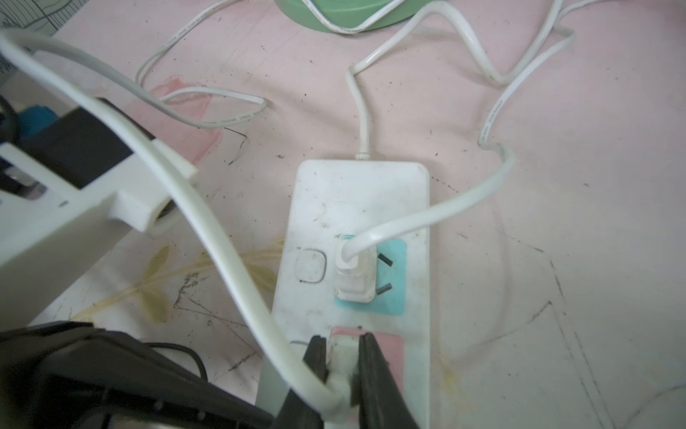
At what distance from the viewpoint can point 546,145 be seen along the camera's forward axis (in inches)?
6.37

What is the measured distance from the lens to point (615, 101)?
165 millimetres

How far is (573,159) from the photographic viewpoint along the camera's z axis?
0.16 meters

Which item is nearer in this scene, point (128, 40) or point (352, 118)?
point (352, 118)

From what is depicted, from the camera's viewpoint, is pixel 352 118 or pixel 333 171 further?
pixel 352 118

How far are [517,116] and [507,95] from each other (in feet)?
0.06

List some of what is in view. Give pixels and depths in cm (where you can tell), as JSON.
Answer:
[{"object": "pink socket", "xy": [385, 348]}, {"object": "white plug", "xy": [341, 371], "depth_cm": 7.4}]

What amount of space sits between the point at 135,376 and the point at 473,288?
15.7 centimetres

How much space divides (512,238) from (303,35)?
0.784 feet

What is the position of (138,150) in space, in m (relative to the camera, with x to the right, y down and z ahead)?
(-0.067, -0.019, 0.080)

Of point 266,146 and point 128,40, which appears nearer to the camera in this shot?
point 266,146

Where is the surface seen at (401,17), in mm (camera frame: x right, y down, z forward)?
(53, -155, 206)

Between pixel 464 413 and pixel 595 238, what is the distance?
0.393 ft

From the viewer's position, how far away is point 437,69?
194mm

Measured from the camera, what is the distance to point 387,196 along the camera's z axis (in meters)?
0.14

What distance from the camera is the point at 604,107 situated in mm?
164

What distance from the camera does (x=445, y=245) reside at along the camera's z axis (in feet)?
0.49

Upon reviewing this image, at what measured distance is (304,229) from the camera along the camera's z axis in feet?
0.45
